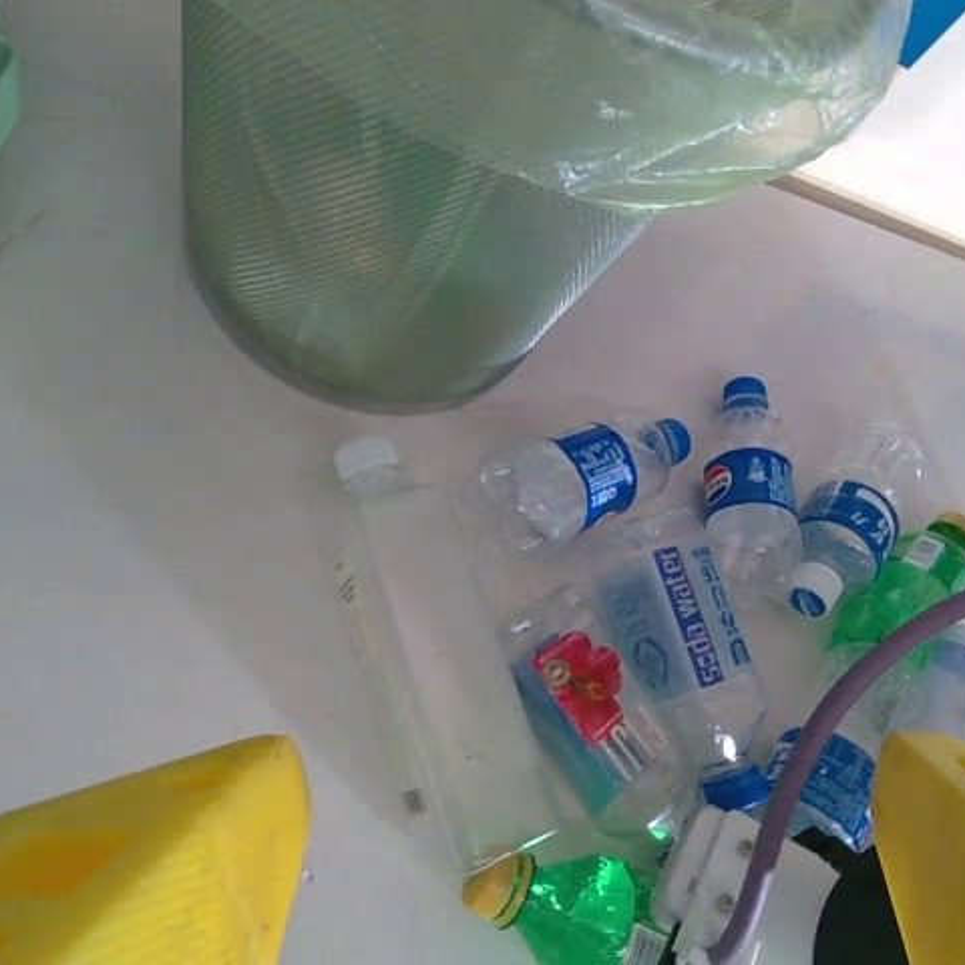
(1) Is the bin @ (437, 224) left or right of the robot hand?
Solution: left
(2) how far to the bottles @ (686, 634) from the fingertips
Report lengths in cm. Number only.
Solution: 32.8
(3) To aim straight at the bin @ (437, 224), how far up or down in the tool frame should the gripper travel? Report lengths in cm. Number only. Use signs: + is up.
Solution: 2.9
(4) What's the remaining forward stroke to the bin @ (437, 224)? Report lengths in cm. Number only.
Solution: 24.8
